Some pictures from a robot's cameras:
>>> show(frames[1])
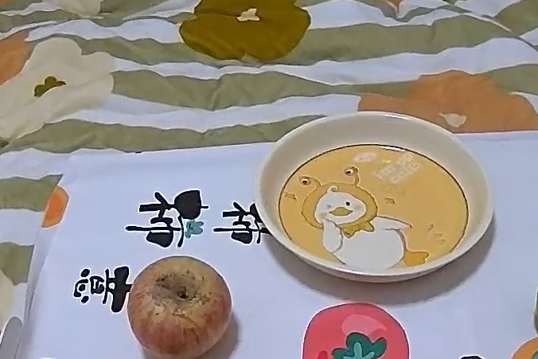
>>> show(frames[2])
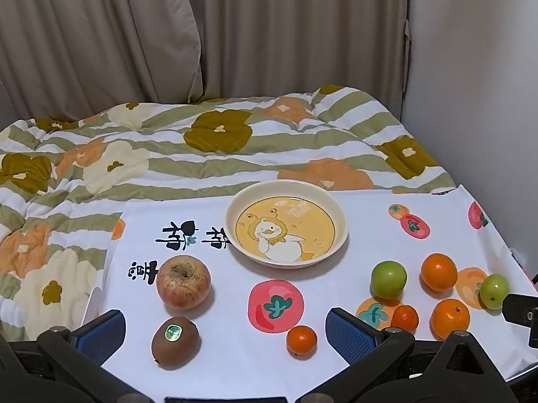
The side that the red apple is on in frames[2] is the left.
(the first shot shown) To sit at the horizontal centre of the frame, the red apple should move right.
